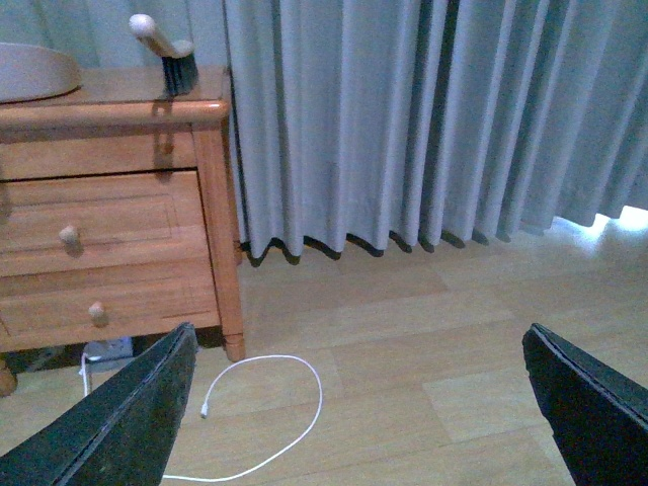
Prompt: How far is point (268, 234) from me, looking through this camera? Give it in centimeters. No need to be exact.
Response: 102 cm

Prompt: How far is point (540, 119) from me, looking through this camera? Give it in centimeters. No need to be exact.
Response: 98 cm

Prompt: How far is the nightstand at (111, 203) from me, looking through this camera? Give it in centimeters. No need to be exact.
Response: 58 cm

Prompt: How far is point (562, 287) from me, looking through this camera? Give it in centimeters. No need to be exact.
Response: 110 cm

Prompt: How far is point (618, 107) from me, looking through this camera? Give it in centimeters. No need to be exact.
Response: 102 cm

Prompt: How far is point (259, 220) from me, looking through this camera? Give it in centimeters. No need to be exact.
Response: 98 cm

